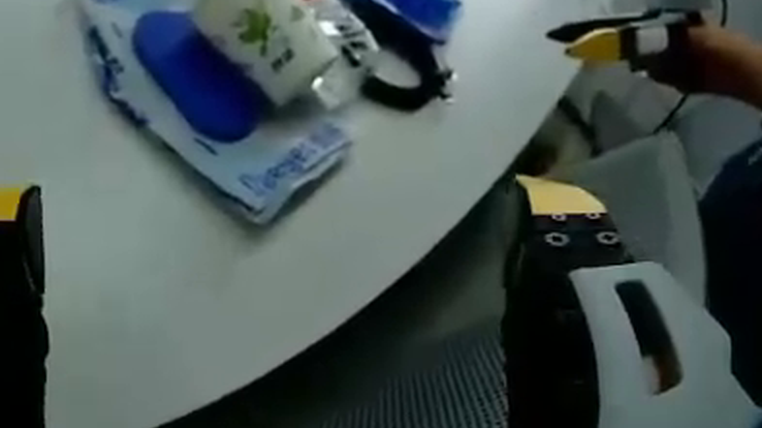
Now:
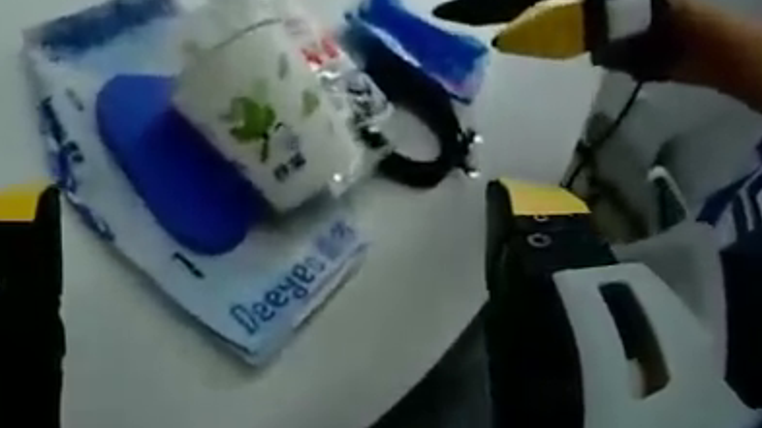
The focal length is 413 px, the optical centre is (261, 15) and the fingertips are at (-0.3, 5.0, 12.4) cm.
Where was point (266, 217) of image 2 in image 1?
[269, 115]
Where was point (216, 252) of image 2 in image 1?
[228, 140]
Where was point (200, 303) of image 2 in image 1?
[215, 171]
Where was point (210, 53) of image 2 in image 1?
out of view
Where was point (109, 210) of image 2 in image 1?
[144, 104]
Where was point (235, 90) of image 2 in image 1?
[241, 4]
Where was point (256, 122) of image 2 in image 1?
[257, 26]
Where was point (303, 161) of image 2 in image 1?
[292, 55]
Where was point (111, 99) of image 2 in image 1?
[144, 29]
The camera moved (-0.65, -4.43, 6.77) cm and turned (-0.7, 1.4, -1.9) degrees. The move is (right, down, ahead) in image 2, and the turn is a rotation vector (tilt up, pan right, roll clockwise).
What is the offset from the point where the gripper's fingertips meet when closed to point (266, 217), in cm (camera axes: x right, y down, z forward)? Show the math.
In image 1: (269, 115)
Lens distortion: too large to triangulate
Estimated depth: about 20.3 cm
Right of the camera: about 0.2 cm
Down from the camera: about 10.9 cm
Offset = (right, down, depth) - fingertips = (0.2, 10.9, 20.3) - (-0.3, 5.0, 12.4) = (0.5, 5.9, 7.9) cm
Would closing now pinch that exact spot? no
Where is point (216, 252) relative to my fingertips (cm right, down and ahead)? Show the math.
In image 1: (228, 140)
Lens distortion: too large to triangulate
Estimated depth: about 17.8 cm
Right of the camera: about -2.3 cm
Down from the camera: about 11.7 cm
Offset = (right, down, depth) - fingertips = (-2.3, 11.7, 17.8) - (-0.3, 5.0, 12.4) = (-2.0, 6.7, 5.4) cm
Would closing now pinch that exact spot? no
